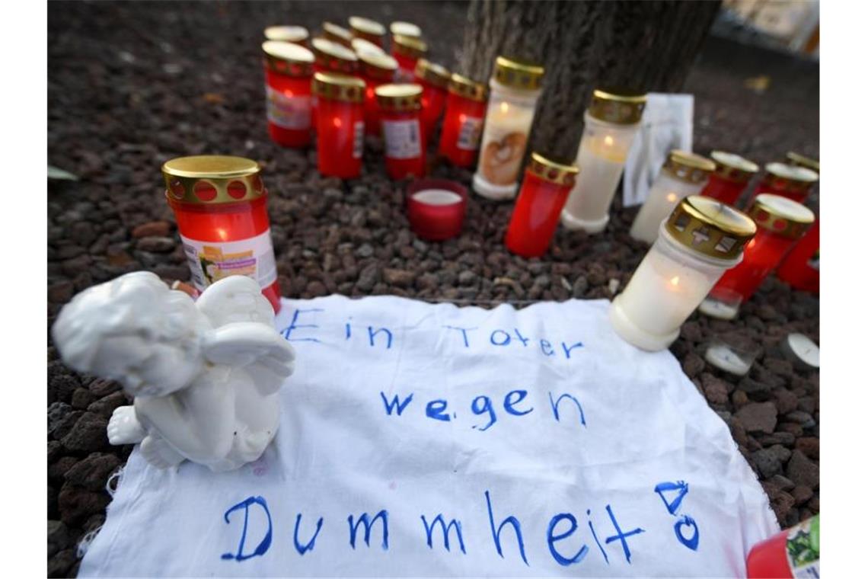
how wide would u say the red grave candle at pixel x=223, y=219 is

~63 mm

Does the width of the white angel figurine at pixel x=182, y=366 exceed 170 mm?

nope

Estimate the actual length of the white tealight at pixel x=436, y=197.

~49 mm

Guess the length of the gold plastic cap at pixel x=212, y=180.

~63 mm

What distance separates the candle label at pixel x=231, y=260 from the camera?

~357 mm

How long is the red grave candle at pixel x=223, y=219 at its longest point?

~116 mm

